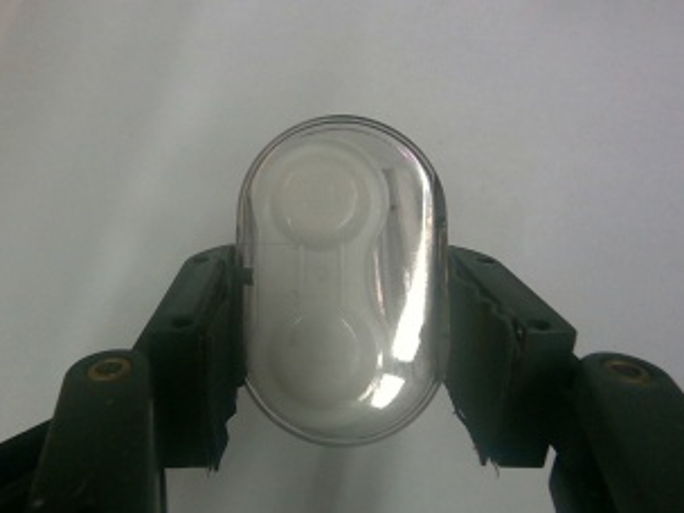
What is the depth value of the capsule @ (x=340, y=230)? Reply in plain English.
The capsule @ (x=340, y=230) appears at a camera distance of 8.0 cm.
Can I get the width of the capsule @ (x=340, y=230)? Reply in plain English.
The capsule @ (x=340, y=230) has a width of 3.5 cm.
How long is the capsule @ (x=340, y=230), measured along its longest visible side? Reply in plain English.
The estimated length of the capsule @ (x=340, y=230) is 5.5 cm.
